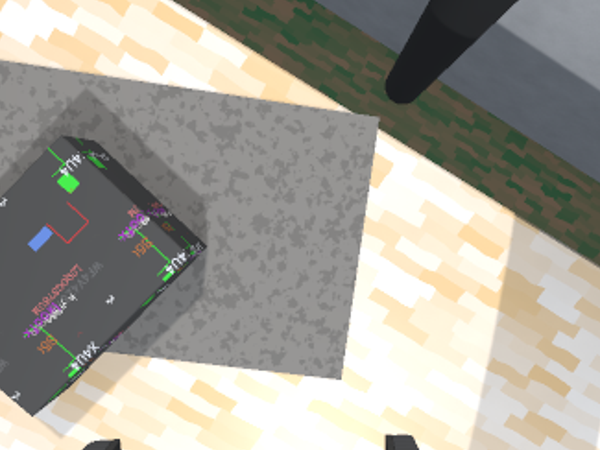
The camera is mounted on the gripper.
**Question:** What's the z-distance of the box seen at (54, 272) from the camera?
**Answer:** Estimated at 30.6 centimeters.

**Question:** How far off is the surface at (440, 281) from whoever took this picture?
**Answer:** Looks like 33.3 centimeters.

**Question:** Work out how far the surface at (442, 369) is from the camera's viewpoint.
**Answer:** About 33.9 centimeters.

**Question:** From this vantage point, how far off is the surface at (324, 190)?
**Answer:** I'd say 33.1 centimeters.

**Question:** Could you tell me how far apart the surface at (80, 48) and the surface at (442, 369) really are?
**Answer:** They're about 36.5 centimeters apart.

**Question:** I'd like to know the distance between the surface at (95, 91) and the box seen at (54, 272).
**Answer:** Around 13.2 centimeters.

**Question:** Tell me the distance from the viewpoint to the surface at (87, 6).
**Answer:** About 33.2 centimeters from the camera.

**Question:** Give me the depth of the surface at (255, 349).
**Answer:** Roughly 34.7 centimeters from the viewpoint.

